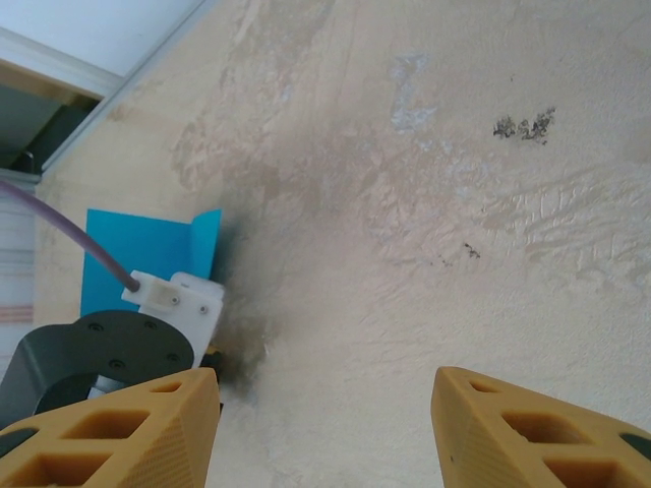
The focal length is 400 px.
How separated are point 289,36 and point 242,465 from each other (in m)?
0.37

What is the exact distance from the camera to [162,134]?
46.8cm

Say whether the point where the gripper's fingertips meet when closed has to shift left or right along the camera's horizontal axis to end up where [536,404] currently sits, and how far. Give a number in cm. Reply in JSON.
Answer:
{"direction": "right", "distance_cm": 3.8}

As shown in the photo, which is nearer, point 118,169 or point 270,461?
point 270,461

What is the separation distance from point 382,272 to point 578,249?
0.11 m

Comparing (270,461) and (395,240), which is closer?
(395,240)

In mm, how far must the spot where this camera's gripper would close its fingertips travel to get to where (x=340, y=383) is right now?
198

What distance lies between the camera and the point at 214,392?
0.303 ft

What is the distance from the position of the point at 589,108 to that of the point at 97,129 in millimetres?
619

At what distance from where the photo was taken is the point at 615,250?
19.0 centimetres

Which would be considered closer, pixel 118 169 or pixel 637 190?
pixel 637 190

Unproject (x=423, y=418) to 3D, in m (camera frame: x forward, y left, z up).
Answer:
(0.241, -0.061, -0.107)

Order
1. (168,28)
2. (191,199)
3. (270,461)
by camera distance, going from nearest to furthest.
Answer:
(270,461) → (191,199) → (168,28)

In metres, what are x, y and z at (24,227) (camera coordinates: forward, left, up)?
(0.737, 0.553, 0.027)

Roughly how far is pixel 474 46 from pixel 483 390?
0.752 feet

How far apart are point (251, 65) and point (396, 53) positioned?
0.16 m

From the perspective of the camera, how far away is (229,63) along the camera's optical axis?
0.40 m

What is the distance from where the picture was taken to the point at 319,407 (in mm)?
290

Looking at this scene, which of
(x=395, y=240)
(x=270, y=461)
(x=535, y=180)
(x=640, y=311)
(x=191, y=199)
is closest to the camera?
(x=640, y=311)

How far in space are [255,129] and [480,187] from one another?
0.21 meters

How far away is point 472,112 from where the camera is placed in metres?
0.24

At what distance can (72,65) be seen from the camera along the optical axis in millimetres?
566

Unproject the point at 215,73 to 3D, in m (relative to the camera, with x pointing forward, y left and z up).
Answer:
(0.412, 0.112, 0.174)

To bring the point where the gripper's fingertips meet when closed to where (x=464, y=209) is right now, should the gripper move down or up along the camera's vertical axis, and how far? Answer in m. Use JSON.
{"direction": "up", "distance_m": 0.053}

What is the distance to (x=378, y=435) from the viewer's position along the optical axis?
10.17 inches

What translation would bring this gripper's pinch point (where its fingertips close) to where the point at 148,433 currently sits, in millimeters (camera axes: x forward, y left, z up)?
(-30, 29, 3)

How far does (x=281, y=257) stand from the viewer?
1.076 feet
